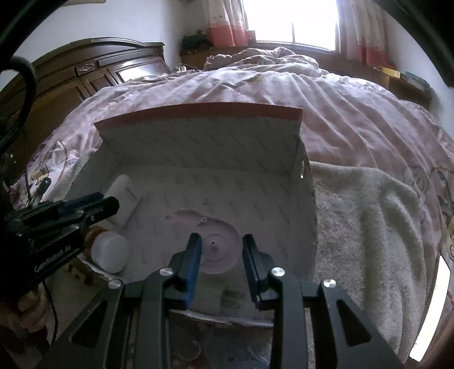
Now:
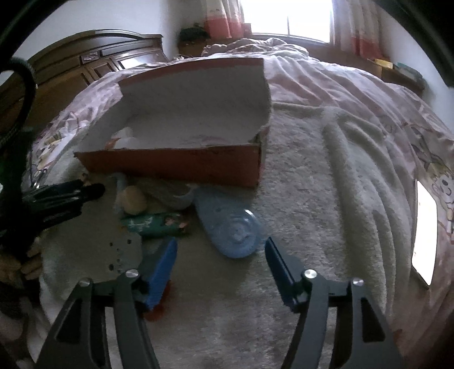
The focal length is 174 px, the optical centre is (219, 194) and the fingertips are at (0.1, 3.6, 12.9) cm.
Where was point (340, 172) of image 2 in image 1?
[373, 287]
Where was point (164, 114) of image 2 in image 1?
[161, 166]
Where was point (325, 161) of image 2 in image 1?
[359, 269]
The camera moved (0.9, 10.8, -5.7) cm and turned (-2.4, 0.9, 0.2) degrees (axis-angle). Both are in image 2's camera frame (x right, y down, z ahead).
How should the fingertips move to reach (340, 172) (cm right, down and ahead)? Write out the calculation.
In image 1: (373, 287)
Lens distortion: too large to triangulate
Depth by eye ≈ 15.9 cm
Right of the camera ≈ 13.5 cm
Down from the camera ≈ -2.5 cm
From the fingertips = (right, down, depth) − fingertips = (13.5, -2.5, 15.9) − (0.1, 3.6, 12.9) = (13.4, -6.1, 3.0) cm
Would the fingertips close on that exact spot? no
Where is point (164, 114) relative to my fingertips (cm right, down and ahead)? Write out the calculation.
In image 1: (161, 166)
Lens distortion: too large to triangulate
Depth by eye ≈ 28.8 cm
Right of the camera ≈ -10.3 cm
Down from the camera ≈ -14.9 cm
From the fingertips = (right, down, depth) − fingertips = (-10.3, -14.9, 28.8) − (0.1, 3.6, 12.9) = (-10.4, -18.5, 15.9) cm
Would the fingertips close on that exact spot? no
